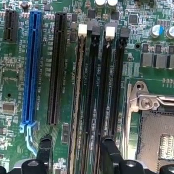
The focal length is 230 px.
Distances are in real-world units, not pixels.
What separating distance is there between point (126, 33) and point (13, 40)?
0.088m

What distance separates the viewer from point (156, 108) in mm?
193

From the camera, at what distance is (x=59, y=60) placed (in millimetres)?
185

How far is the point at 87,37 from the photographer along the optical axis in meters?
0.187

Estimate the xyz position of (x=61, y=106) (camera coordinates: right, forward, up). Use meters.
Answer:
(-0.022, 0.192, -0.016)

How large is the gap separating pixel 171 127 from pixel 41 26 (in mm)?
132

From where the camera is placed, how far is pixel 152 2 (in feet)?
0.622

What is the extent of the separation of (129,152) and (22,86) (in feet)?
0.340

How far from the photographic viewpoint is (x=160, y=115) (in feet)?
0.633

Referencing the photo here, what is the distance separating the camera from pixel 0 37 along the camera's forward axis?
0.616ft

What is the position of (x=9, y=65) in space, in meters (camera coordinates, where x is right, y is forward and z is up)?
(-0.066, 0.190, 0.018)

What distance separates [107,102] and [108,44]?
0.155 feet

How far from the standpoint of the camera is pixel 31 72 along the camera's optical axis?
0.182m

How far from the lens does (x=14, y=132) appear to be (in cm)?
19.3
